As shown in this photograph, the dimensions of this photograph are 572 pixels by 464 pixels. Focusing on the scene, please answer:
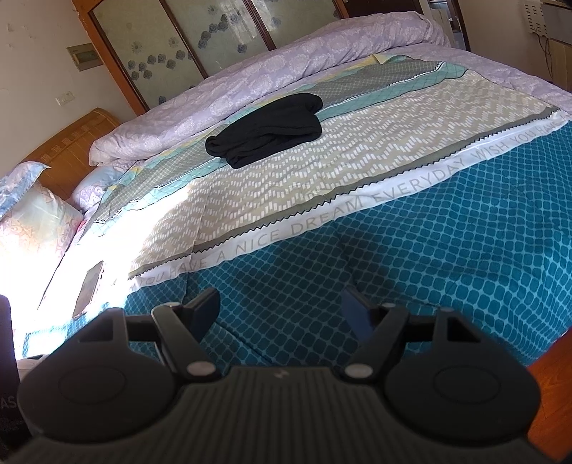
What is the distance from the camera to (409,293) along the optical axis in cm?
18.5

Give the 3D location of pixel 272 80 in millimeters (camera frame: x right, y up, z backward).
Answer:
(-25, 620, -979)

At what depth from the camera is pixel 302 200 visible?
347 millimetres

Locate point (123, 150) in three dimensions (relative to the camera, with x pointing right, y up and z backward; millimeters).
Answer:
(-707, 367, -1036)

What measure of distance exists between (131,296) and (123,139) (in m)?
0.98

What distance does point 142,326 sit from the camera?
7.5cm

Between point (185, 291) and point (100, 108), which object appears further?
point (100, 108)

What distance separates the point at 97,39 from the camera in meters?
1.32

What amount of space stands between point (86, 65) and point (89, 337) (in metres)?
2.18

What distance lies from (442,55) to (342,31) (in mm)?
473

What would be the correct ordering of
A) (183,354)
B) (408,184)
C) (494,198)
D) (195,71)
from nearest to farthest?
1. (183,354)
2. (494,198)
3. (408,184)
4. (195,71)

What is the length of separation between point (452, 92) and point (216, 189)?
0.51m

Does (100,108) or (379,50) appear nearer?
(379,50)

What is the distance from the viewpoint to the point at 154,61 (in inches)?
66.46

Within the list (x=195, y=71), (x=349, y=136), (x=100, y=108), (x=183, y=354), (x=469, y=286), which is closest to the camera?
(x=183, y=354)

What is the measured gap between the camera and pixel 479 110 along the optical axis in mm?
313

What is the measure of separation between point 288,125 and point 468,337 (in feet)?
1.55

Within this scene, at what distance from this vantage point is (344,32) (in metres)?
0.86

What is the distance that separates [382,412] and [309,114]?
52.2 centimetres

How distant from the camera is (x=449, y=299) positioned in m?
0.17

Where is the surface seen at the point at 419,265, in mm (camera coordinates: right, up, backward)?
(117, -28, -200)

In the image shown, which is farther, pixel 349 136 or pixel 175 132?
pixel 175 132

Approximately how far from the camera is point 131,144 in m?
1.03
